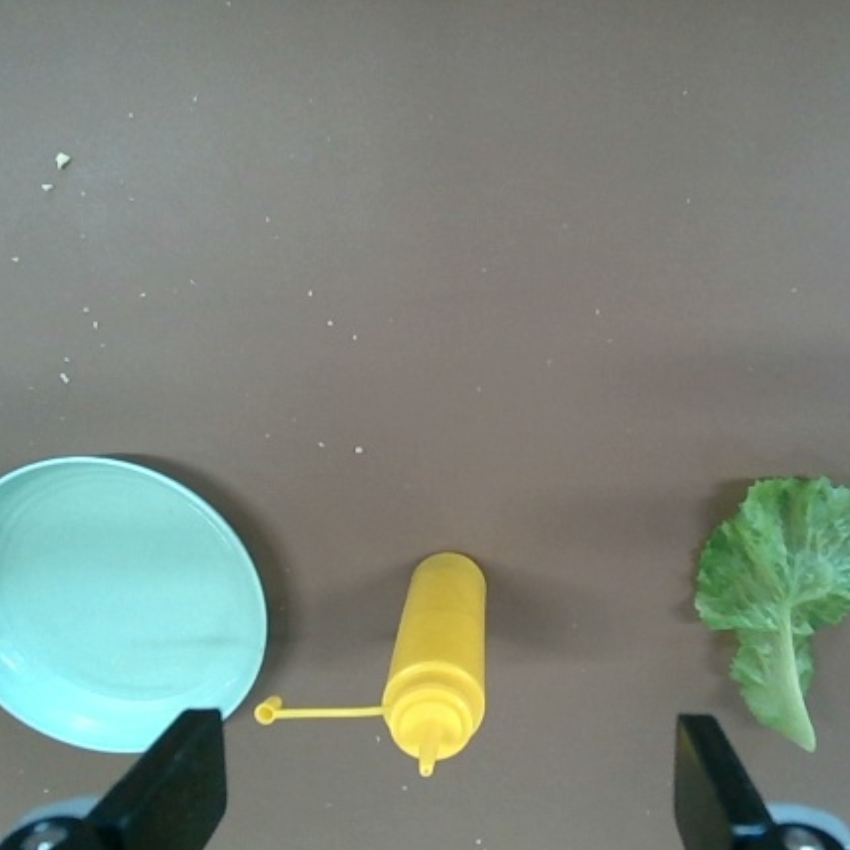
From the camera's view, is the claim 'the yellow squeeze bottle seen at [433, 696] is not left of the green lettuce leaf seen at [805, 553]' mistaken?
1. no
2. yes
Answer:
2
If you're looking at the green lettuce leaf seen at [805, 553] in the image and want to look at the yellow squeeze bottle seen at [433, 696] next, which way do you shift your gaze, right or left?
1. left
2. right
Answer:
1
